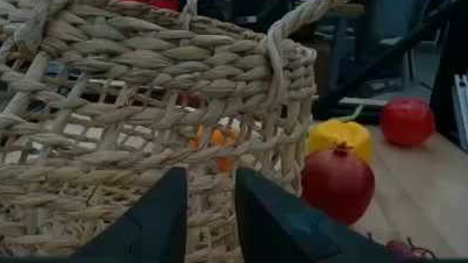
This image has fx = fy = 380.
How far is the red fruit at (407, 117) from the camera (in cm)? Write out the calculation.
True span ≈ 8.2 cm
Endpoints: (407, 98), (407, 146)
Apparent span = 146 − 98 = 48 px
Distance = focal length × true span / apparent span = 380 × 8.2 / 48 = 64.9 cm
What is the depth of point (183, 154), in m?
0.200
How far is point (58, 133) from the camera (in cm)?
18.3
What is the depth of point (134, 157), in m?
0.190
